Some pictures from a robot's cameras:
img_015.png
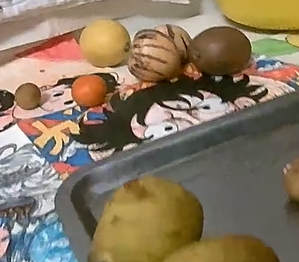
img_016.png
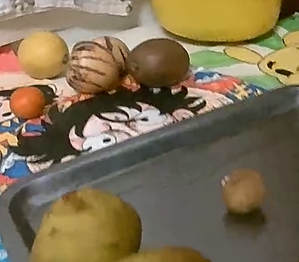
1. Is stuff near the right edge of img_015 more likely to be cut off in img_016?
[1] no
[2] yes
[1]
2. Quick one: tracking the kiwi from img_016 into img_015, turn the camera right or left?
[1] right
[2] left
[1]
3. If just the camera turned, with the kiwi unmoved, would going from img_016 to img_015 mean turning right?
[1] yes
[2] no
[2]
